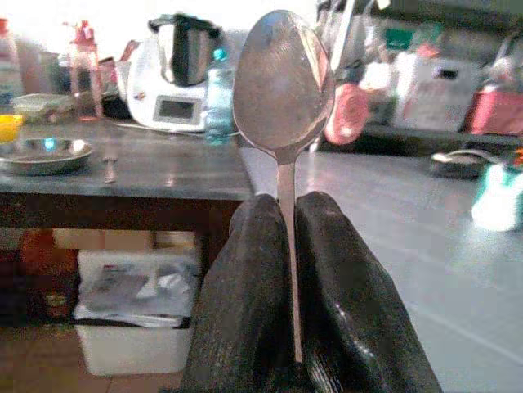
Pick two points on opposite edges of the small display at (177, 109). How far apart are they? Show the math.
Physical size ≈ 9.1 cm
Edges: (160, 108), (192, 111)
Size in the image = √((192 - 160)² + (111 - 108)²) = 32 px
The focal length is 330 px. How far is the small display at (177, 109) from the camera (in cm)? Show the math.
Depth = focal length · physical size / size in the image = 330 · 9.1 / 32 = 93.8 cm
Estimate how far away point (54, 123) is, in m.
0.899
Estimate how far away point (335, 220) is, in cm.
8.0
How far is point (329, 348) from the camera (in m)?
0.060
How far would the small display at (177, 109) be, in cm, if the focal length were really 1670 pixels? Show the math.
Depth = focal length · physical size / size in the image = 1670 · 9.1 / 32 = 474.9 cm
